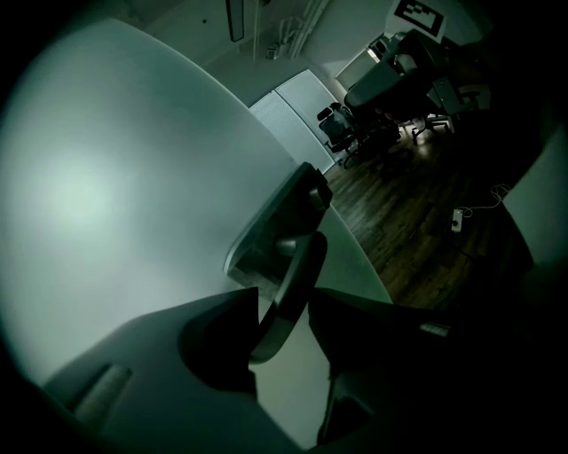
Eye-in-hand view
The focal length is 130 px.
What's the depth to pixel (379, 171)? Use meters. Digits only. 1.527
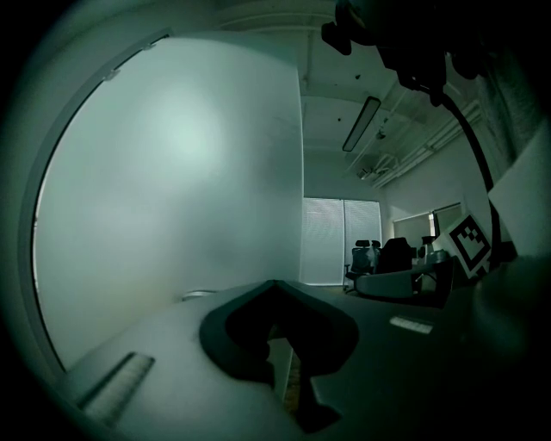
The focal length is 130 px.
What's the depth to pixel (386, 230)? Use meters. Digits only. 2.912
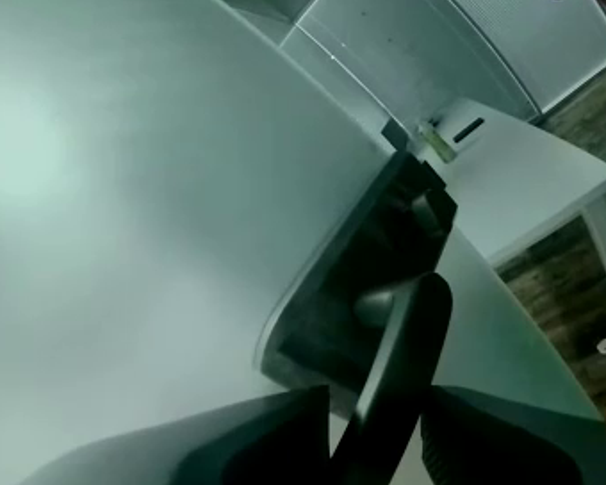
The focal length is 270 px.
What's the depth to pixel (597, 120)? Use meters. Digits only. 1.064
